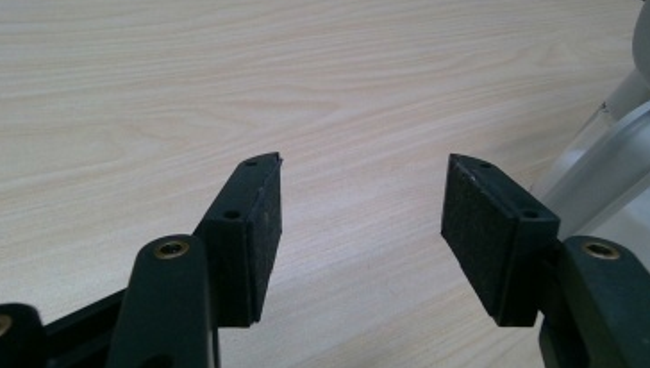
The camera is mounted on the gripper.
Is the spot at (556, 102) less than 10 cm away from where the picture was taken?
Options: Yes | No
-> No
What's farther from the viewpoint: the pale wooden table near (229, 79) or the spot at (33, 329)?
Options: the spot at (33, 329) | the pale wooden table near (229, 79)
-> the pale wooden table near (229, 79)
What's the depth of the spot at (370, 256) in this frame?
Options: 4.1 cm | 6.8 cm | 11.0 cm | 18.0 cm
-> 18.0 cm
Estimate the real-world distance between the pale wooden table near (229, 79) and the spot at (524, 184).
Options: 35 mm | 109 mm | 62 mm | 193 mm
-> 193 mm
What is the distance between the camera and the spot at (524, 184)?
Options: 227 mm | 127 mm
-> 227 mm
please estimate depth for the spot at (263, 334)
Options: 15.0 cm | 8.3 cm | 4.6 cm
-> 15.0 cm
